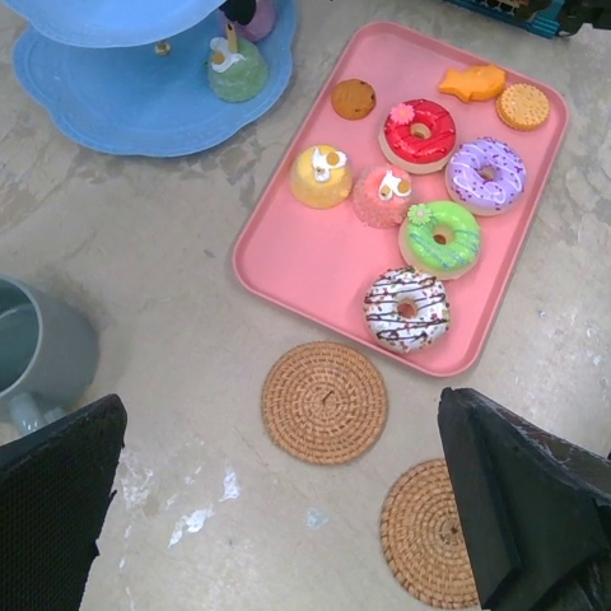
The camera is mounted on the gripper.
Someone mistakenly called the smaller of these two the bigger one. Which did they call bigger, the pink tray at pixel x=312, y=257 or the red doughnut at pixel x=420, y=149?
The red doughnut
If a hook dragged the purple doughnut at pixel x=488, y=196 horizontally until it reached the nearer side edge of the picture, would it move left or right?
Right
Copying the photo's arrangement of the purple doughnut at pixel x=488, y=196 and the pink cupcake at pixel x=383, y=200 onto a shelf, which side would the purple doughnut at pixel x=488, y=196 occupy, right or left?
Right
